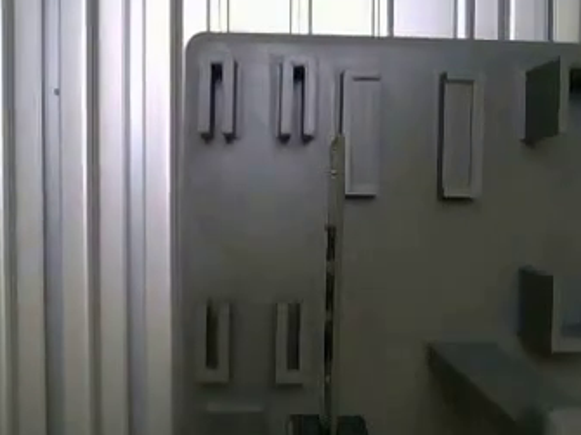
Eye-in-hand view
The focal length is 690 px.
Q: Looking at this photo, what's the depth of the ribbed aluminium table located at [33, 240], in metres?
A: That's 0.322 metres.
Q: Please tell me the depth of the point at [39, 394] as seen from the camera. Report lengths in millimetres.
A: Roughly 324 millimetres.
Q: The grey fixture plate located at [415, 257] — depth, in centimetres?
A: Close to 32.5 centimetres.
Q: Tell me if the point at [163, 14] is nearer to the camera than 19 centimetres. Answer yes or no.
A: no
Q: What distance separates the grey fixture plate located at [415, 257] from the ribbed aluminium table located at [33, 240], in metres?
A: roughly 0.182 metres
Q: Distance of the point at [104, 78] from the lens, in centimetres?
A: 32.4 centimetres or so.
